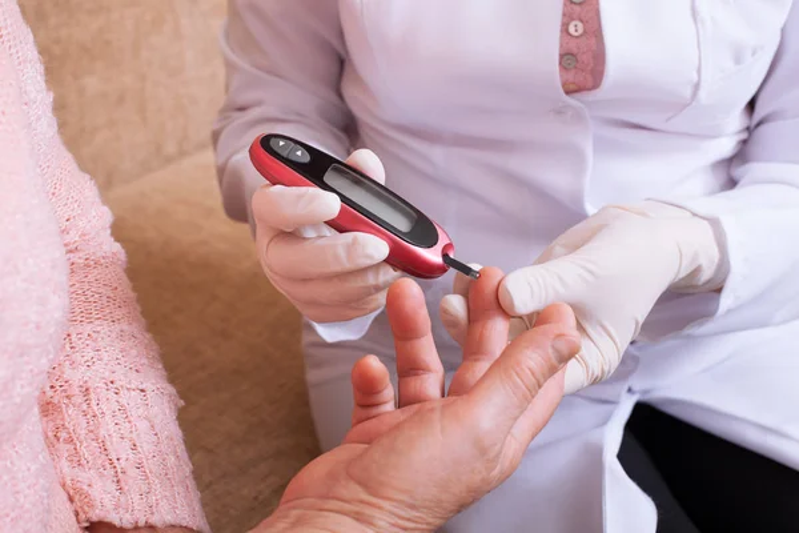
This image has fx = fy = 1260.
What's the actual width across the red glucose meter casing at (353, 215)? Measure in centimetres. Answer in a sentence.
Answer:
A gripper closing on the red glucose meter casing at (353, 215) needs an opening of about 3.1 cm.
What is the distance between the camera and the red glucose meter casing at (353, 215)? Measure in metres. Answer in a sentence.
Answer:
The z-distance from the camera to the red glucose meter casing at (353, 215) is 0.653 m.
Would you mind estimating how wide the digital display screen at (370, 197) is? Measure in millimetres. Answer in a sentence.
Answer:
The span of the digital display screen at (370, 197) from edge to edge is 13 mm.
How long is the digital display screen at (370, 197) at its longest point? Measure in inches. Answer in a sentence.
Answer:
Based on the photo, the length of the digital display screen at (370, 197) is estimated at 2.1 in.
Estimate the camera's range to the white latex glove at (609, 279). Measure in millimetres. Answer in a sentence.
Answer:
Seen from the camera, the white latex glove at (609, 279) lies at a depth of 673 mm.
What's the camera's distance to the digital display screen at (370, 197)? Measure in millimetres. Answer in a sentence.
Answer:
In camera coordinates, the digital display screen at (370, 197) has a depth of 663 mm.
